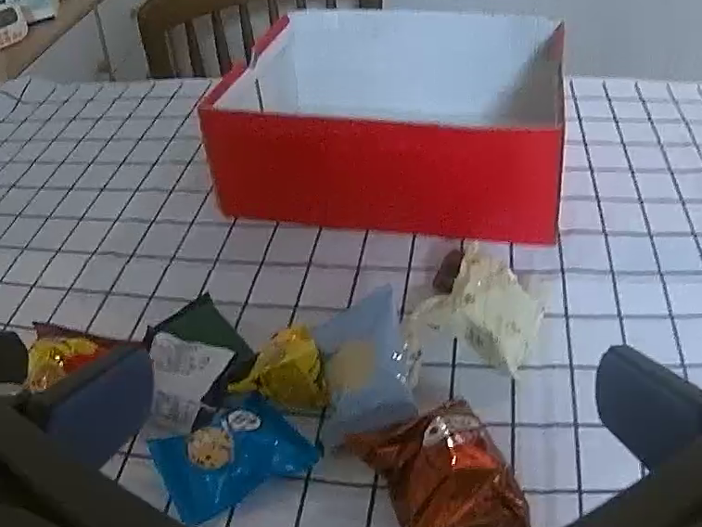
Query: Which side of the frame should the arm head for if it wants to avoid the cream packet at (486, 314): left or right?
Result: Left
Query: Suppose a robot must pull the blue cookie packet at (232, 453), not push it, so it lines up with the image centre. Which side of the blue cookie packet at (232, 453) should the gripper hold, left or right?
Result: Right
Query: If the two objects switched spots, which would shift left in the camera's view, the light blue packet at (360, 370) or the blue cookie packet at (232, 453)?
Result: The light blue packet
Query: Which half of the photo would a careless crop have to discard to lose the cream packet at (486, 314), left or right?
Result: Right
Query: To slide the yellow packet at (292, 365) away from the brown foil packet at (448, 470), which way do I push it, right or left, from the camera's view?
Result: Left
